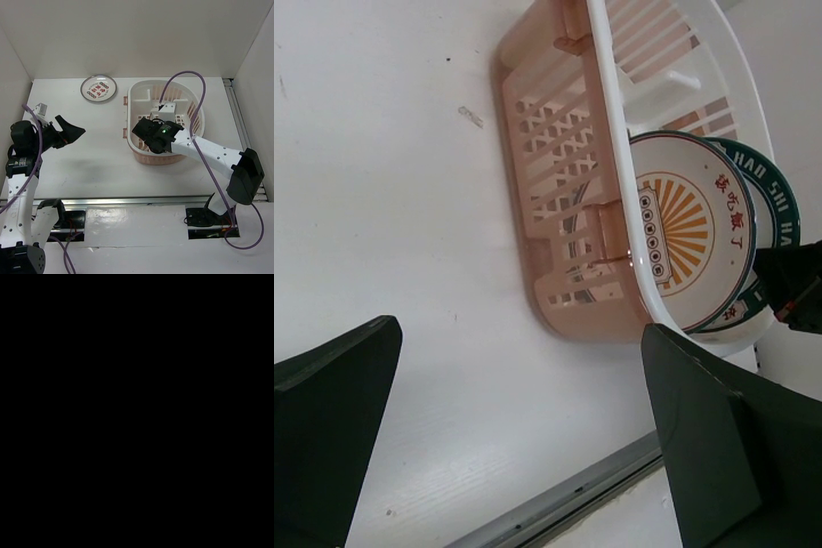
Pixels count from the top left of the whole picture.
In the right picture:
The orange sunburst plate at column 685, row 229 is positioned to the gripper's right.
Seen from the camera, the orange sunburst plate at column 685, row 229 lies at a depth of 41.9 cm.
